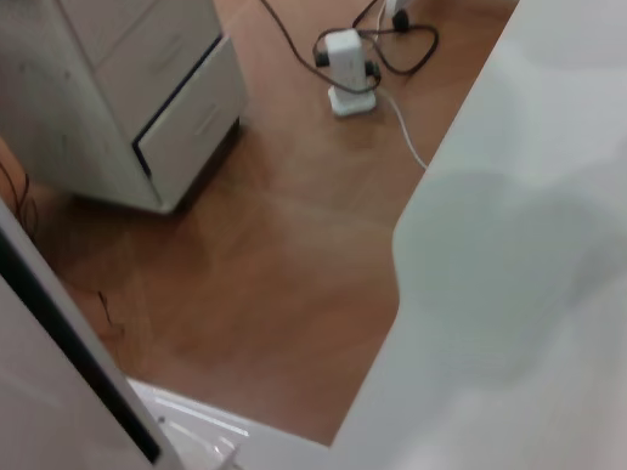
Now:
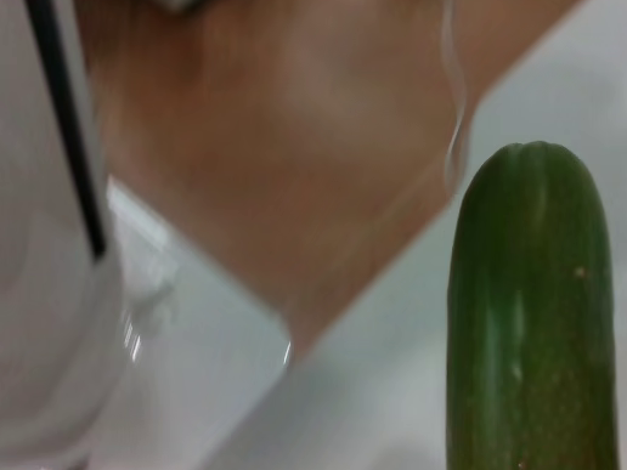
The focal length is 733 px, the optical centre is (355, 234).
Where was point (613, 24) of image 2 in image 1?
[483, 138]
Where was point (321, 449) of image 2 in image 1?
out of view
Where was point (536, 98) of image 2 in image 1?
[440, 223]
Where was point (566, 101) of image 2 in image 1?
[466, 215]
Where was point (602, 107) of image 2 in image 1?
[496, 209]
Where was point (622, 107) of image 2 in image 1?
[514, 202]
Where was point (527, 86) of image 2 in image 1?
[430, 216]
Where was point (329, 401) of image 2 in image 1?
out of view
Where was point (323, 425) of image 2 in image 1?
out of view
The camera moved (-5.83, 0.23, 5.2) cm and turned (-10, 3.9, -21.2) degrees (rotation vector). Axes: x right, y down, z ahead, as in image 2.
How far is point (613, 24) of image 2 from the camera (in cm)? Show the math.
Match in image 1: (483, 138)
Lens distortion: small
Without the rotation = (483, 138) rotated by (10, -3.9, 21.2) degrees = (487, 54)
Shift in x = 487 - 613 = -126 px
Pixels from centre = 487 - 355 = 132 px
Depth = (focal length · move right - pixels from centre · move ahead) / shift = (733 · (-5.83) - 132 · 5.2) / (-126) = (-4273.39 - 686.4) / (-126) = -4959.79 / (-126) = 39.4 cm
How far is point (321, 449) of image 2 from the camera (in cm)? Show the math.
Match in image 1: out of view, so can't triangulate
Estimated depth ≈ 29.1 cm
